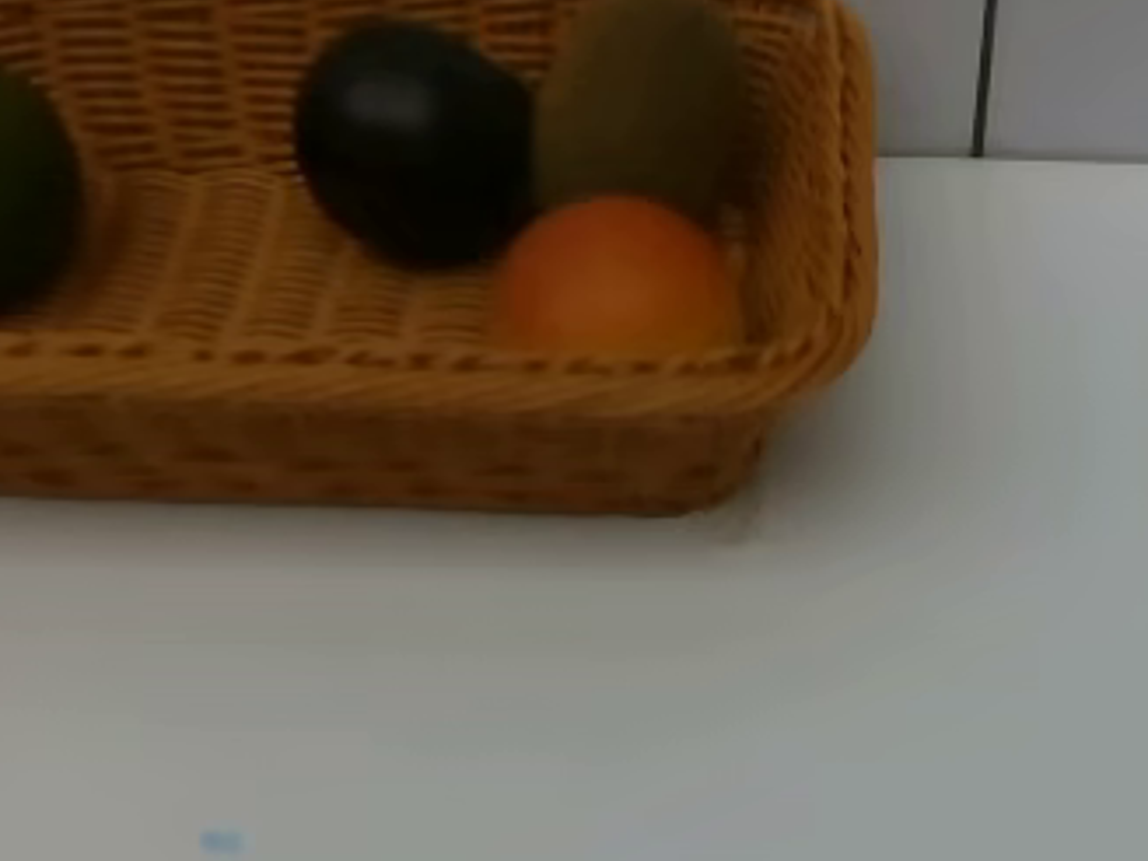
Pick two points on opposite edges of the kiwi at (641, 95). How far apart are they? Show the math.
Actual size ~ 6.0 cm
Edge pixels: (542, 87), (744, 105)
Size in the image = sqrt((744 - 542)**2 + (105 - 87)**2) = 203 px
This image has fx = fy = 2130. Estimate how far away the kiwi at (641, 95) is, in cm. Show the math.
Depth = focal length * actual size / size in the image = 2130 * 6.0 / 203 = 63.0 cm
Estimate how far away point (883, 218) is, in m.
0.673
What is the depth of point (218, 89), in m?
0.652
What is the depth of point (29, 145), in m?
0.585
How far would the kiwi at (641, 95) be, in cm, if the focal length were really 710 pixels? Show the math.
Depth = focal length * actual size / size in the image = 710 * 6.0 / 203 = 21.0 cm
